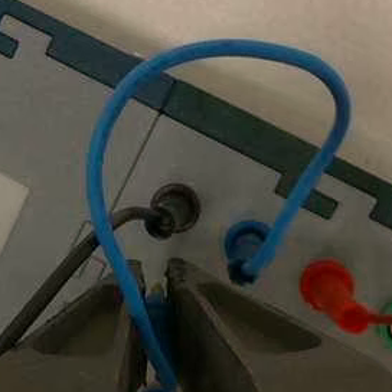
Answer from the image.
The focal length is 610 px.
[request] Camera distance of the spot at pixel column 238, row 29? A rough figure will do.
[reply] 0.18 m
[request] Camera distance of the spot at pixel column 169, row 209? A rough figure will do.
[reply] 0.17 m
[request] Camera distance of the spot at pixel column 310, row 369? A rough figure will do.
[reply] 0.09 m
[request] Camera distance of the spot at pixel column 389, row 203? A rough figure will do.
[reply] 0.16 m
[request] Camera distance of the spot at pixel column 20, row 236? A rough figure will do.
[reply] 0.18 m
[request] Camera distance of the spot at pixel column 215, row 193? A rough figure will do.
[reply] 0.17 m
